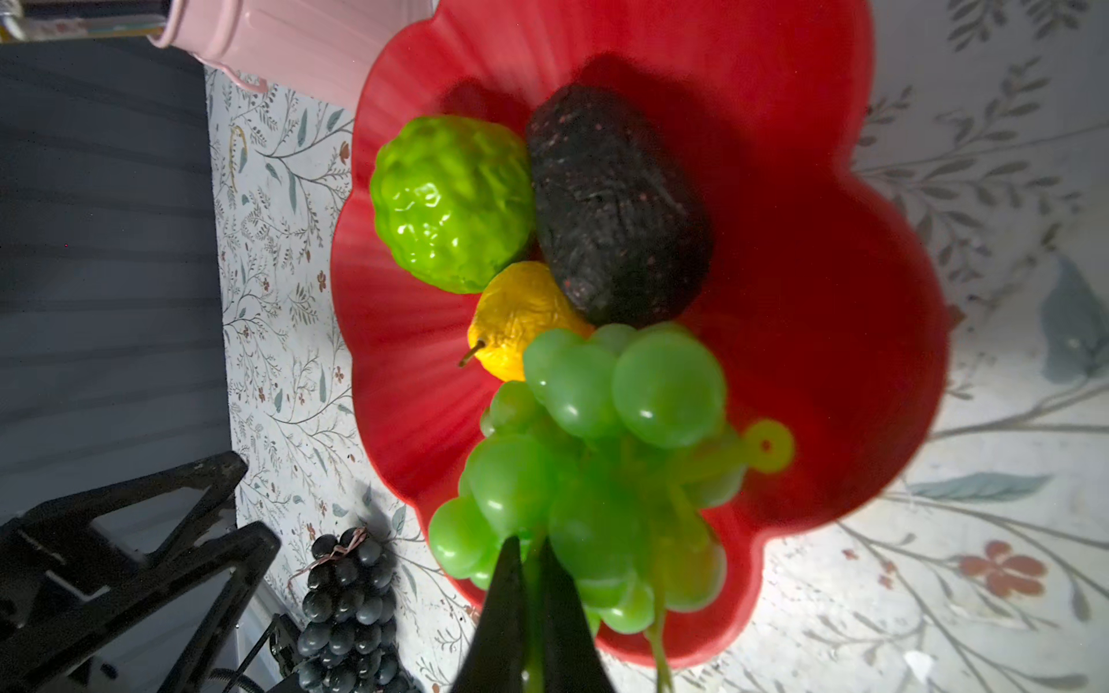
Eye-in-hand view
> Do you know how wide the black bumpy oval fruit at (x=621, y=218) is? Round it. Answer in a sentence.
The estimated width of the black bumpy oval fruit at (x=621, y=218) is 5 cm.
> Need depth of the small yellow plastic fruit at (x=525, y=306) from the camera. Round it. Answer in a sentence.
In camera coordinates, the small yellow plastic fruit at (x=525, y=306) has a depth of 15 cm.
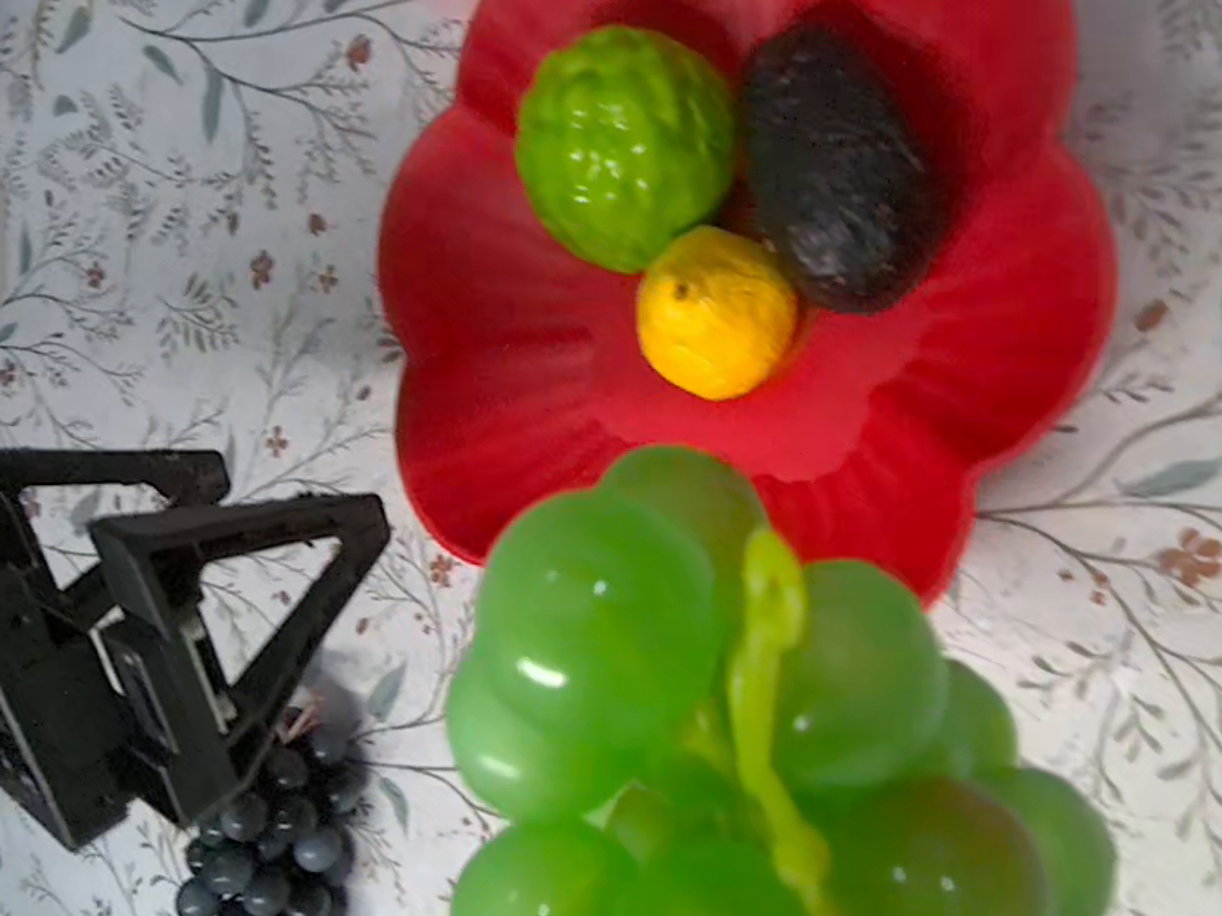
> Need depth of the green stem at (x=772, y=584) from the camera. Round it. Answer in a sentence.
In camera coordinates, the green stem at (x=772, y=584) has a depth of 8 cm.
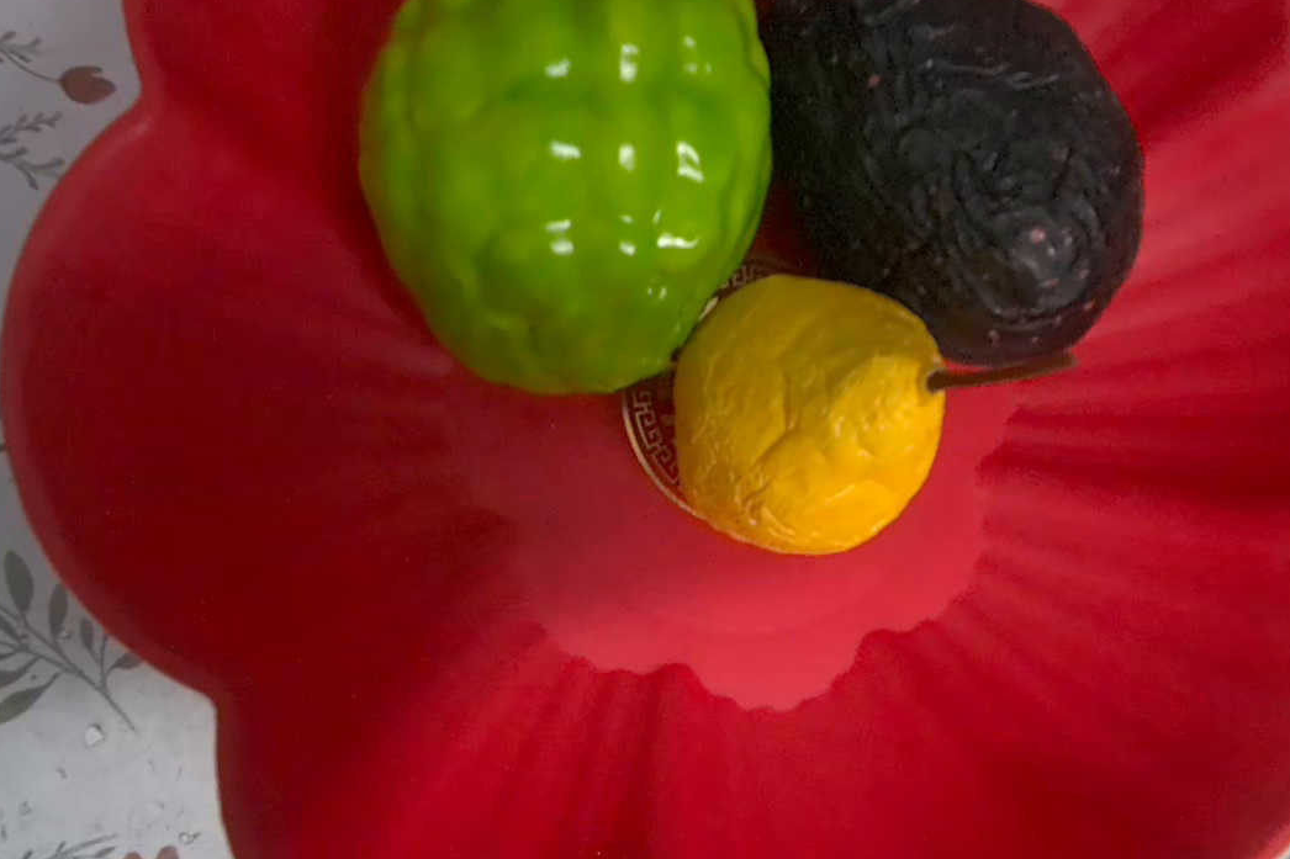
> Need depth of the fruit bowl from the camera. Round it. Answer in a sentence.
In camera coordinates, the fruit bowl has a depth of 18 cm.
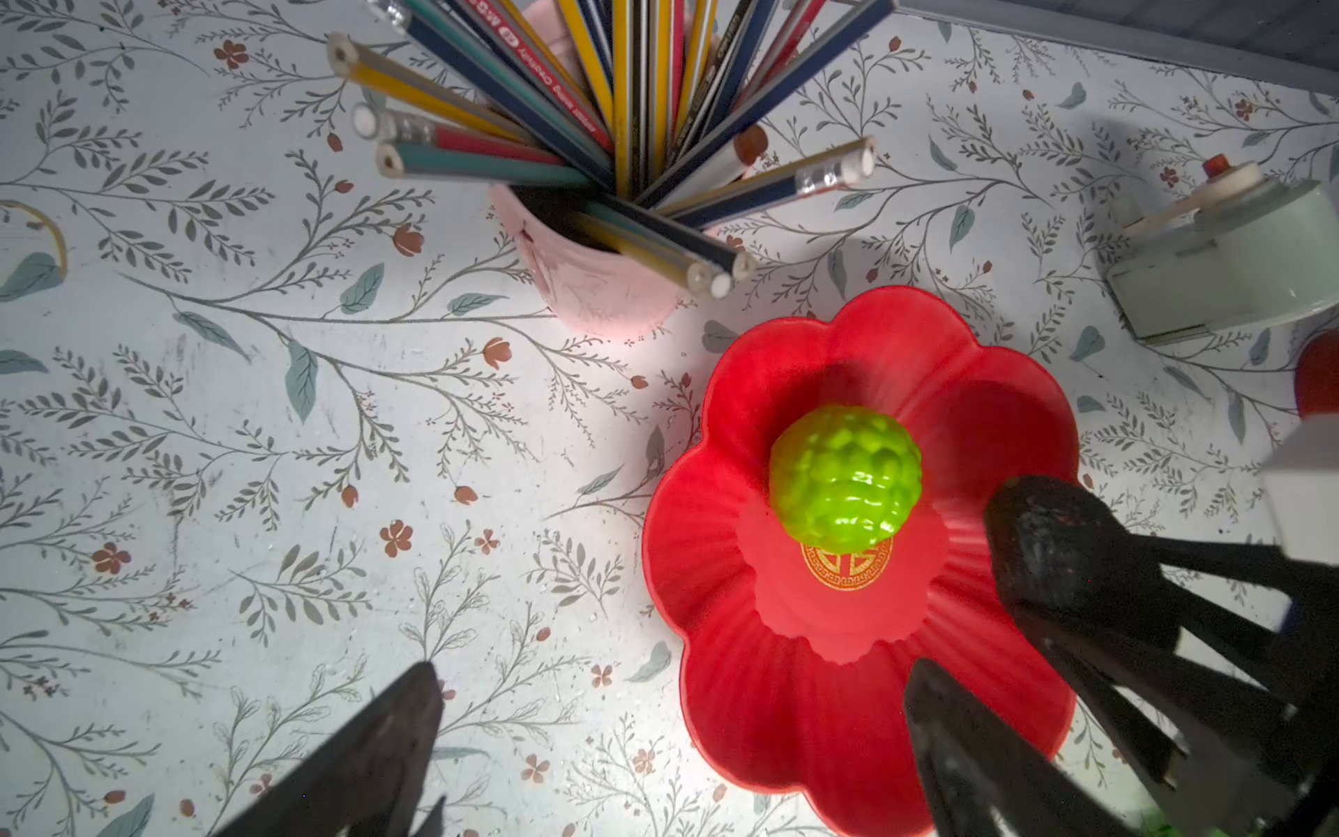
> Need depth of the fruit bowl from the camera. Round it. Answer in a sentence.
In camera coordinates, the fruit bowl has a depth of 28 cm.
